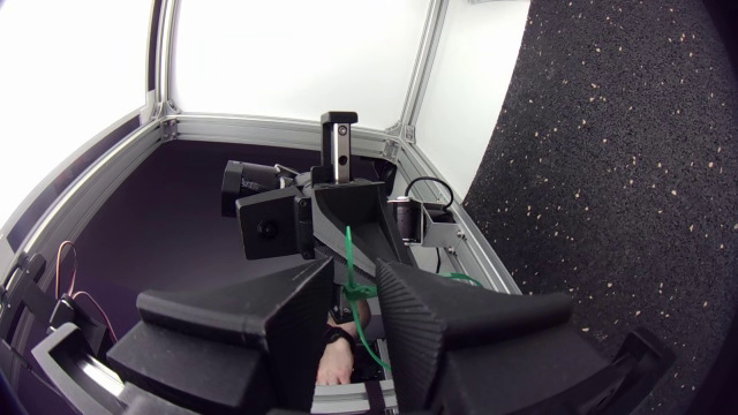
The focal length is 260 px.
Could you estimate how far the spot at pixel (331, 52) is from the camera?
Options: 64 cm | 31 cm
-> 64 cm
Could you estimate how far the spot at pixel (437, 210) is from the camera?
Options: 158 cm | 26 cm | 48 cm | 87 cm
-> 48 cm
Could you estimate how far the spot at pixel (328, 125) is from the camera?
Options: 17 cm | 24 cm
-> 17 cm
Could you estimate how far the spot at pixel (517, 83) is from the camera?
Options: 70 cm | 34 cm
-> 34 cm
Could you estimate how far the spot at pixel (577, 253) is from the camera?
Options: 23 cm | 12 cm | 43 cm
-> 23 cm
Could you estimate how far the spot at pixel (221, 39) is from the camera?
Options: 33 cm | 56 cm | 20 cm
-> 56 cm
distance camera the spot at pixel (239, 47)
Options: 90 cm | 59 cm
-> 59 cm
